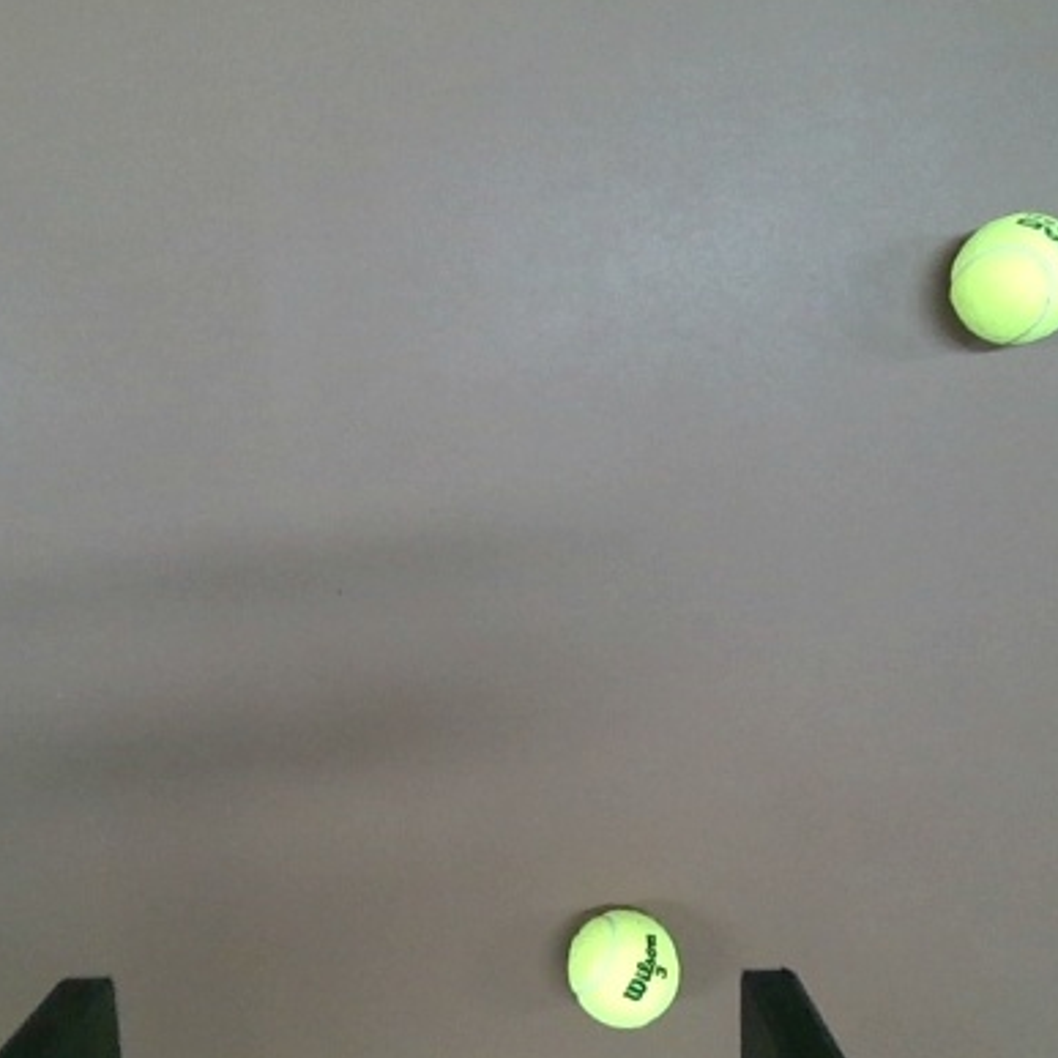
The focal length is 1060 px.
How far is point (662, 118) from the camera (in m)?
0.579
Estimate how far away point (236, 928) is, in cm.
69.1
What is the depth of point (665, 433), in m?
0.615
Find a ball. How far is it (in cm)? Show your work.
Position in the image: (1021, 272)
Edge pixels: (999, 218), (1039, 338)
Span in pixels = √((1039 - 999)² + (338 - 218)²) = 126 px
Actual span ≈ 6.5 cm
Distance from the camera = focal length × actual span / span in pixels = 1060 × 6.5 / 126 = 54.7 cm
